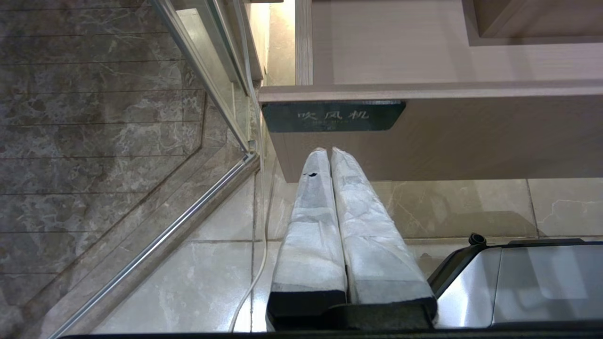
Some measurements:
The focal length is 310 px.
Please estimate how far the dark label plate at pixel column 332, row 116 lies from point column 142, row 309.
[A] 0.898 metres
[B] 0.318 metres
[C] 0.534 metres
[C] 0.534 metres
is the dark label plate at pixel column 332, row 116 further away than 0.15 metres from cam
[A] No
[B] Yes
[B] Yes
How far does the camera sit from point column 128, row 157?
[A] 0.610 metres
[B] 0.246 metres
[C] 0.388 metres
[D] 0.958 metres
[A] 0.610 metres
